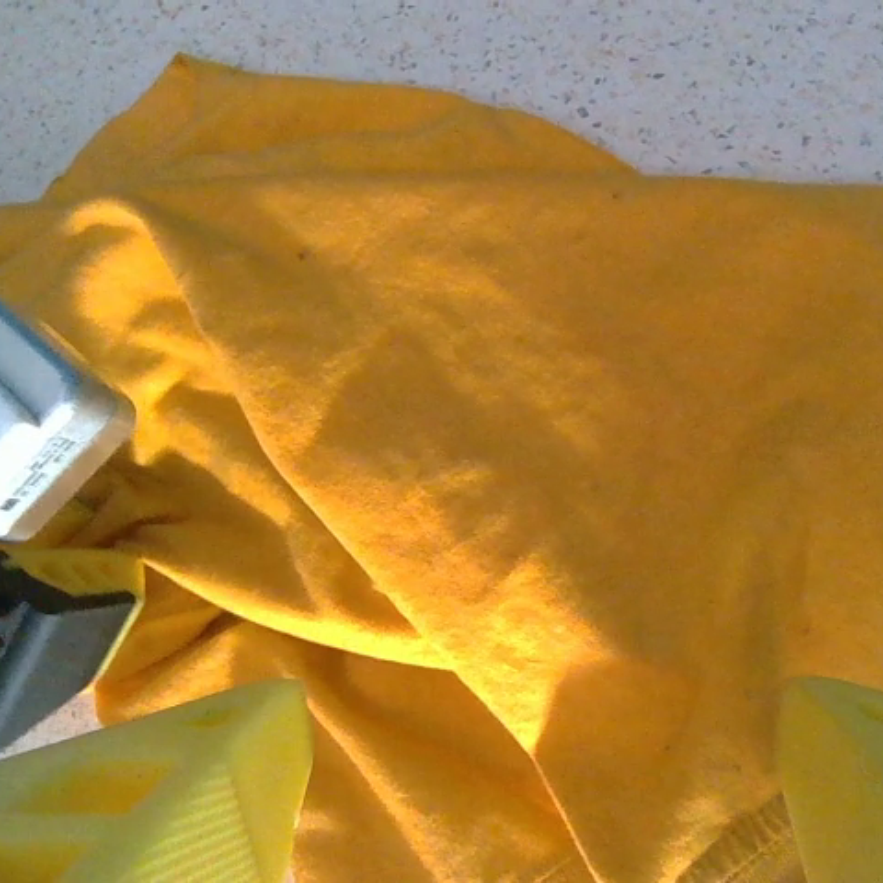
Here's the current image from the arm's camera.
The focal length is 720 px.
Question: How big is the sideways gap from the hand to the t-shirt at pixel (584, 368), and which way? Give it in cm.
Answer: 1.4 cm right to line up with the t-shirt at pixel (584, 368).

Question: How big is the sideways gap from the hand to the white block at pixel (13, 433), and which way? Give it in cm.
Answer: 10.5 cm left to line up with the white block at pixel (13, 433).

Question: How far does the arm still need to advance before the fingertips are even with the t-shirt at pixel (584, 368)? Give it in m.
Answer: 0.132 m or so.

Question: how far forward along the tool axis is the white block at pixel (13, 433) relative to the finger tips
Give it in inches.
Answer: 2.4 in.

